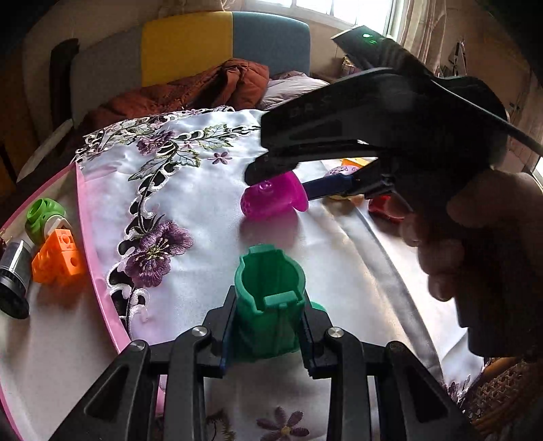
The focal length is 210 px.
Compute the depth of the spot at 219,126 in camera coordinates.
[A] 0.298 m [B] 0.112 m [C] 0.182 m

[A]

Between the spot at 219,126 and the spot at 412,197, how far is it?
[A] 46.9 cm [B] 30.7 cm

[B]

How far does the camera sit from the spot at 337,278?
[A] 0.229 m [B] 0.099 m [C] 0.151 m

[C]

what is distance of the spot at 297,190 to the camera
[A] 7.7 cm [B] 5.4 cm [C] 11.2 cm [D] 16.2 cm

[D]

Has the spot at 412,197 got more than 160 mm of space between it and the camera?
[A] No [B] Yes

[A]

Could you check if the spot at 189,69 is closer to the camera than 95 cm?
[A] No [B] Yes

[B]

